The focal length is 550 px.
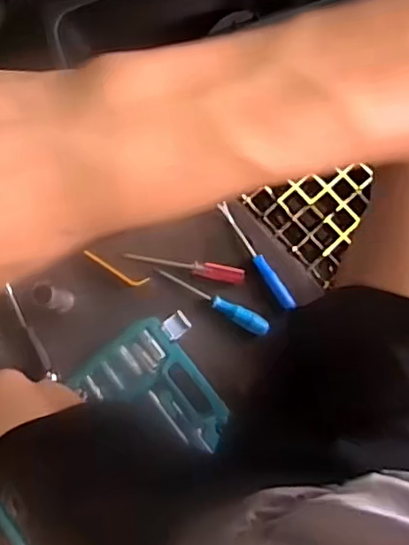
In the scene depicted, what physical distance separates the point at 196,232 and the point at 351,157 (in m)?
0.729

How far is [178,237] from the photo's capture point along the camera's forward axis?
897mm

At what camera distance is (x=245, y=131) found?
0.165m

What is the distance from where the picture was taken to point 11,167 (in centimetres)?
16.3

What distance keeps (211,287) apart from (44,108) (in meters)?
0.737

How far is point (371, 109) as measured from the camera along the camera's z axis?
0.548ft

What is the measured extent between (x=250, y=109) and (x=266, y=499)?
0.432 metres

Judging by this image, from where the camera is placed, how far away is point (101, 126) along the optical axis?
16.5cm

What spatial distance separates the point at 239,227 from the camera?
2.985 ft

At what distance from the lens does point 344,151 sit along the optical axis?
171mm

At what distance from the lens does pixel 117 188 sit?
17.1cm

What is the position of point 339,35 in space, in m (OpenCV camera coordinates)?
(0.043, -0.077, 0.170)

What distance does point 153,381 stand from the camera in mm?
854

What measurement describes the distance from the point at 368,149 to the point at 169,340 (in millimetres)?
713

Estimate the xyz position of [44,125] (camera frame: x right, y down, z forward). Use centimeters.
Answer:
(-5.1, -4.8, 16.6)

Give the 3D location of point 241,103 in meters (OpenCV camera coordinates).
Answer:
(0.011, -0.053, 0.164)

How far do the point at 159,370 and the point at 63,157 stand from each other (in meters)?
0.713

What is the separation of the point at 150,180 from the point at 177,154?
12mm
